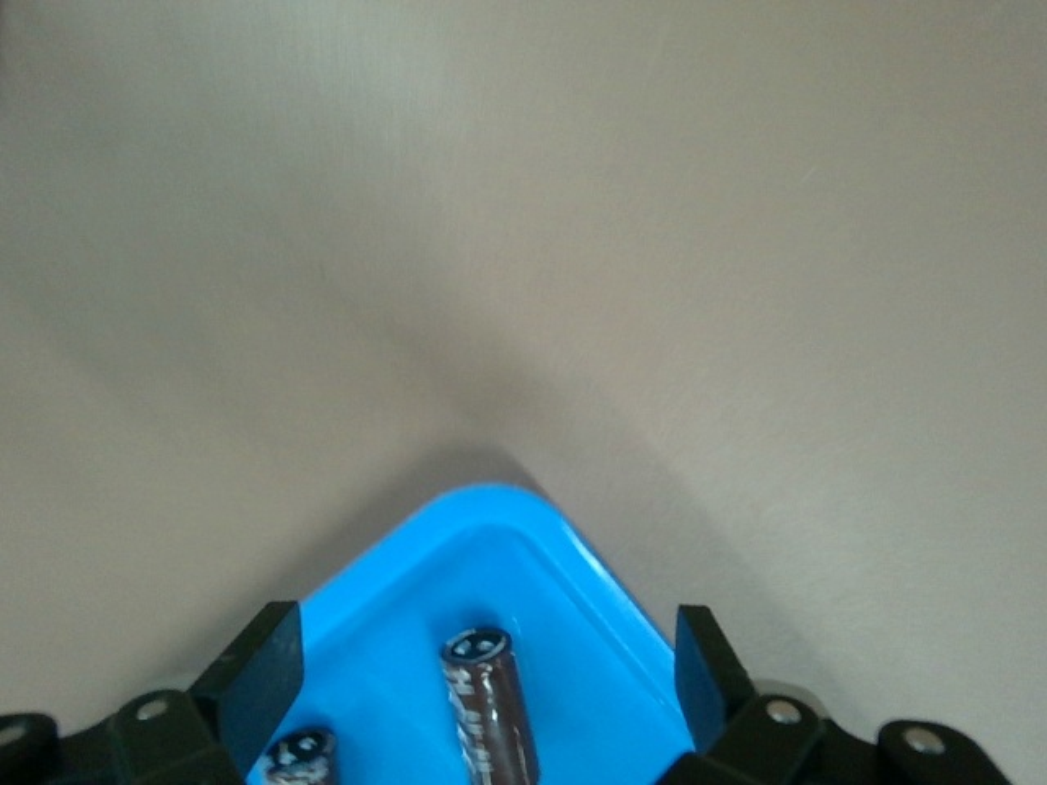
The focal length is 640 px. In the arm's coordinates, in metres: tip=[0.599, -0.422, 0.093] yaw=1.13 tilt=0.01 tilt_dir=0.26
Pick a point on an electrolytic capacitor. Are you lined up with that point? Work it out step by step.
Electrolytic capacitor: pixel (478, 658)
Going straight down, the gripper lands at: (501, 535)
Gap right in the picture ≈ -0.009 m
Gap up in the picture ≈ -0.046 m
Picture right, in the arm's axes = (cos(yaw), sin(yaw)) = (cos(1.13), sin(1.13)) = (0.427, 0.904)
Picture up, in the arm's axes = (-sin(yaw), cos(yaw)) = (-0.904, 0.427)
Move = gap right * picture right + gap up * picture up = -0.009 * (0.427, 0.904) + (-0.046) * (-0.904, 0.427) = (0.038, -0.028) m
Target = tip + move = (0.599, -0.422) + (0.038, -0.028) = (0.637, -0.450) m
Distance to move = sqrt(0.038^2 + (-0.028)^2) = 0.047 m
Lined up (within 0.02 m)? 0.047 >= 0.02, so no
